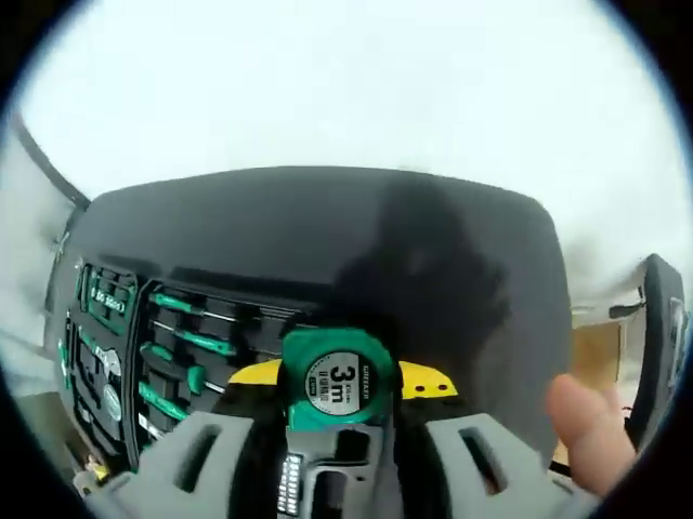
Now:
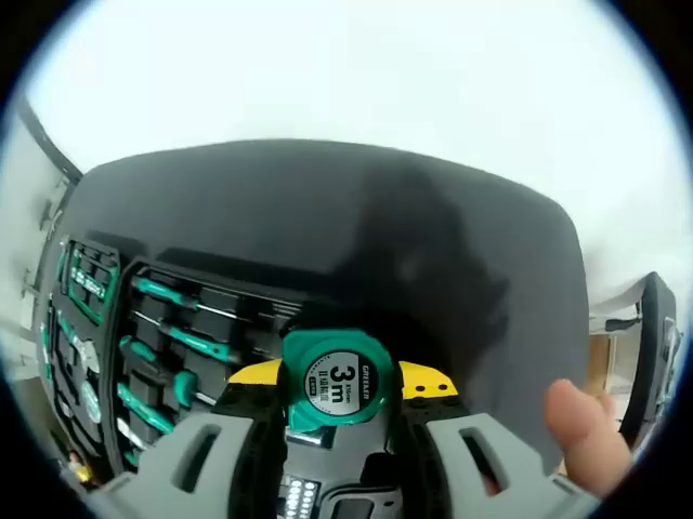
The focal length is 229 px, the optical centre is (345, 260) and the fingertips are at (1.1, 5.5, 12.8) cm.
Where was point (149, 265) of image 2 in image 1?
[163, 283]
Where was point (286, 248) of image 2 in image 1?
[293, 263]
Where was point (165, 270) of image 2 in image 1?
[177, 286]
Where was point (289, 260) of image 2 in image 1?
[297, 275]
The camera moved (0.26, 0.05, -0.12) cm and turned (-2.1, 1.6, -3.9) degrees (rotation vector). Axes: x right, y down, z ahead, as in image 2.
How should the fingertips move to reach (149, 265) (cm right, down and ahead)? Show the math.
In image 1: (163, 283)
Lens distortion: too large to triangulate
Estimated depth ≈ 19.7 cm
Right of the camera ≈ -23.1 cm
Down from the camera ≈ 0.6 cm
Offset = (right, down, depth) − fingertips = (-23.1, 0.6, 19.7) − (1.1, 5.5, 12.8) = (-24.2, -4.9, 6.9) cm
If I closed now, would that point be between the fingertips? no
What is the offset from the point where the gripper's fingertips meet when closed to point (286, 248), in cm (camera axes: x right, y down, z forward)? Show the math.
In image 1: (293, 263)
Lens distortion: small
Corrected for the turn = (293, 263) rotated by (2.1, -1.6, 3.9) degrees = (286, 251)
Shift in y = 251 − 248 = 3 px, too small to triangulate
Estimated depth ≈ 21.1 cm
Right of the camera ≈ -5.6 cm
Down from the camera ≈ -1.1 cm
Offset = (right, down, depth) − fingertips = (-5.6, -1.1, 21.1) − (1.1, 5.5, 12.8) = (-6.7, -6.6, 8.3) cm
If I closed now, would that point be between the fingertips? no
